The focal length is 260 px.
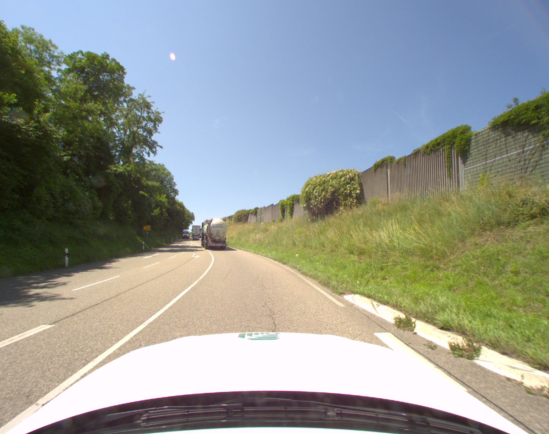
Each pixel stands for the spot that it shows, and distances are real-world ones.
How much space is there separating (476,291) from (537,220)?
148 inches

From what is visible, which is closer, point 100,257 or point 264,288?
point 264,288

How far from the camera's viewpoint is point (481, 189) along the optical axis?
31.7 feet

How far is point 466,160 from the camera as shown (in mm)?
12886

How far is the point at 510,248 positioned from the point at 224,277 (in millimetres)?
8299

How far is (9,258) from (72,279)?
5.51 metres

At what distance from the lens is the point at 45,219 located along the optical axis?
15936 mm

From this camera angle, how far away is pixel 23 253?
11.9m

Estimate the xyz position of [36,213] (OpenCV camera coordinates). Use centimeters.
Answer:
(-1577, -20, 1583)

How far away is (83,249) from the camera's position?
16.7 meters

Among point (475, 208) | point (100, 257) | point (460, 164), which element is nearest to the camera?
point (475, 208)

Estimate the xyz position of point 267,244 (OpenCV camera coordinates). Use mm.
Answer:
(-924, 3195, 28981)

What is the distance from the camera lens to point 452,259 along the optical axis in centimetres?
771

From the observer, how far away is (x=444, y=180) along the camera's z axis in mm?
13826

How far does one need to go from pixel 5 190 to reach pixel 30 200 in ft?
9.97

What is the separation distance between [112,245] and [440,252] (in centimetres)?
2458

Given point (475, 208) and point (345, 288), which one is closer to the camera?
point (345, 288)

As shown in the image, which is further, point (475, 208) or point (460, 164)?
point (460, 164)

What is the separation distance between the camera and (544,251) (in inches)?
250

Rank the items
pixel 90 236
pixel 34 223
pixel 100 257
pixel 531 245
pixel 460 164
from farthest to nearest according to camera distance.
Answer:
1. pixel 90 236
2. pixel 100 257
3. pixel 34 223
4. pixel 460 164
5. pixel 531 245

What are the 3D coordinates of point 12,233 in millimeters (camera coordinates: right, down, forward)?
(-13635, 828, 12239)

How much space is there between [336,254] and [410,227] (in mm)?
4083

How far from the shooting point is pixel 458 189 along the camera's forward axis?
12.9m
